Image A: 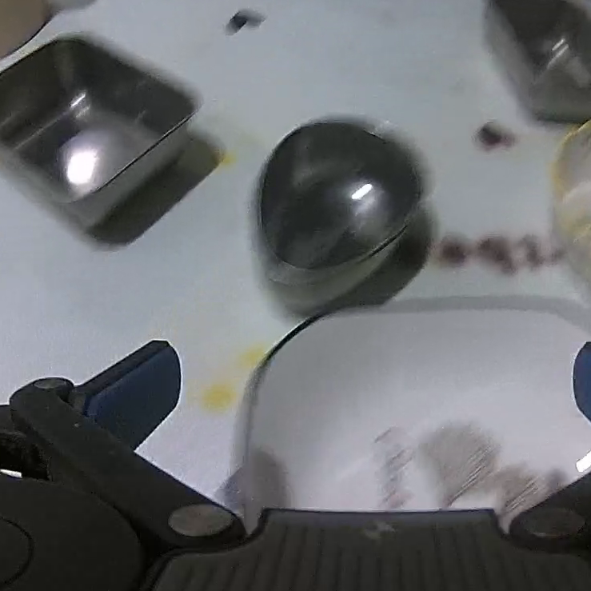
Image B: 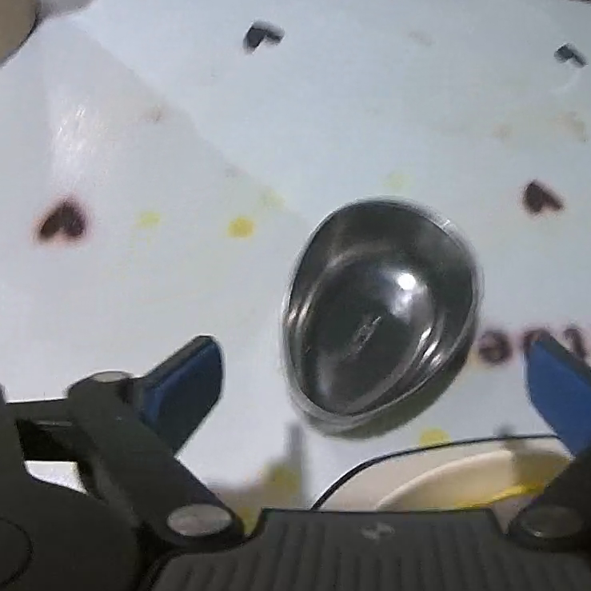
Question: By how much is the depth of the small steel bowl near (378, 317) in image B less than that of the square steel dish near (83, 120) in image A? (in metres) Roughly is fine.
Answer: 0.09

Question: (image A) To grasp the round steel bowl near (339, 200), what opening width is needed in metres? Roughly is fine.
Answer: 0.08

